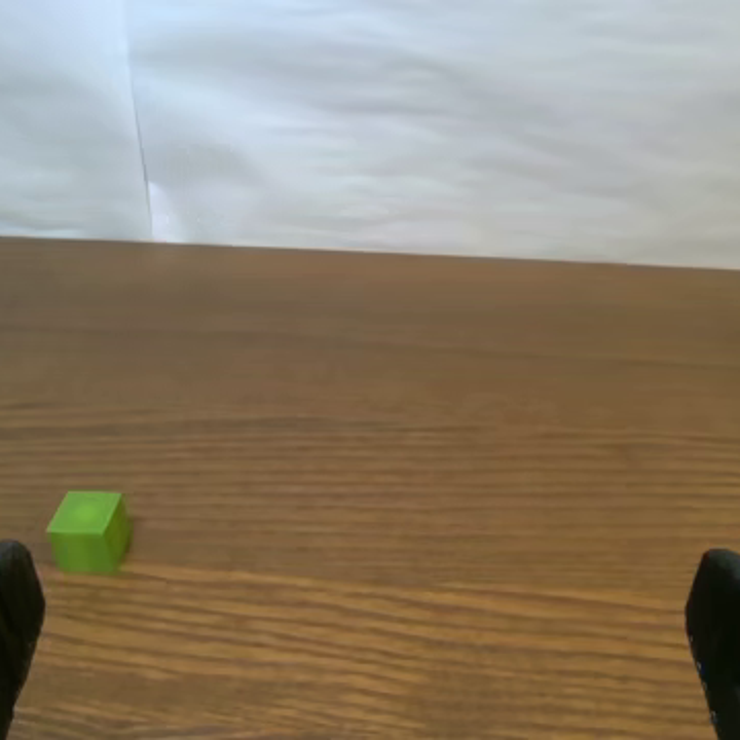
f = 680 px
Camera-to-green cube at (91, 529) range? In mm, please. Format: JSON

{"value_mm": 297}

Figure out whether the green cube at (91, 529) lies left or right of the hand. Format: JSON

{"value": "left"}

